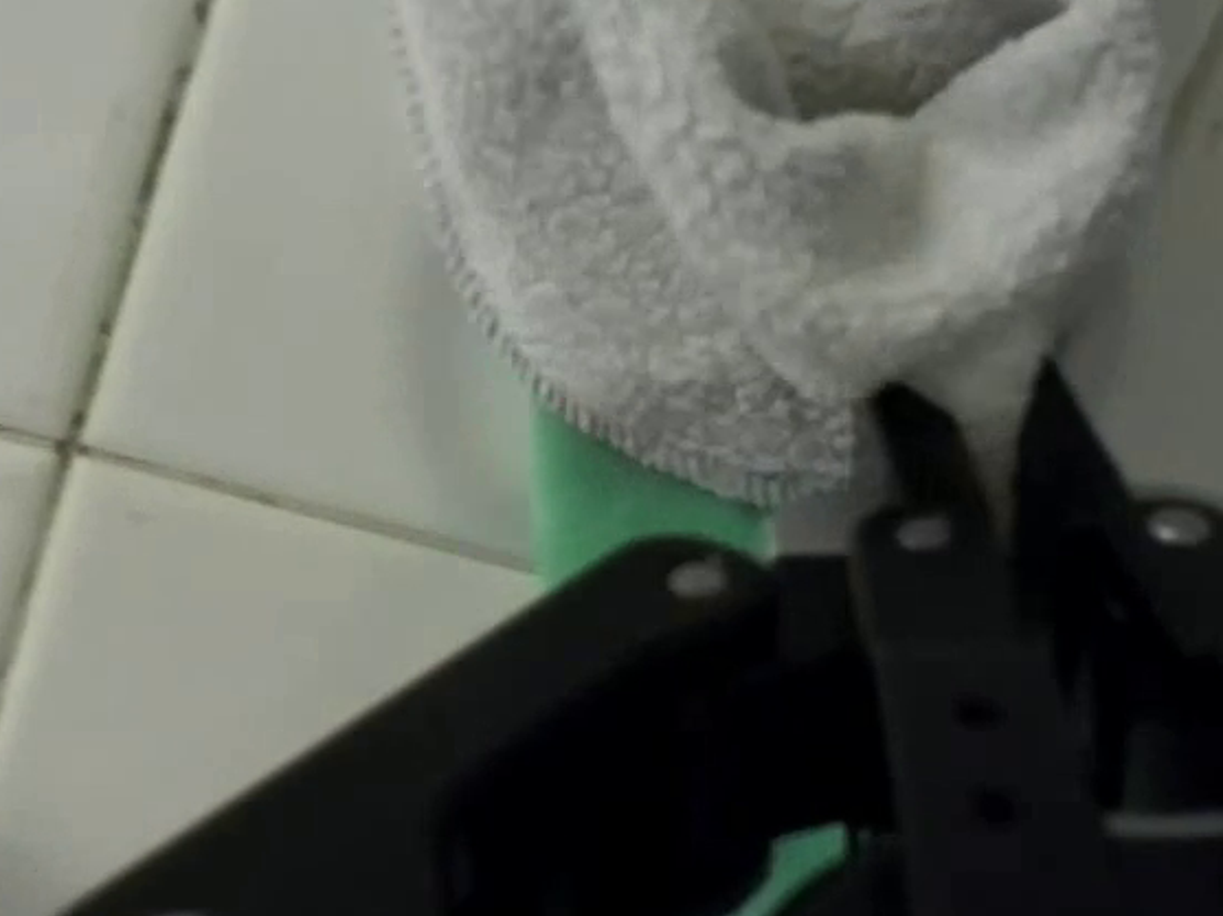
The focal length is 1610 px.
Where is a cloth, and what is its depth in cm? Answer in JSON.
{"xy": [782, 183], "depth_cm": 15.8}
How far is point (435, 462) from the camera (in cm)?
20.1
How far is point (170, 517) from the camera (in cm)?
19.8
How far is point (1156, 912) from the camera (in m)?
0.088
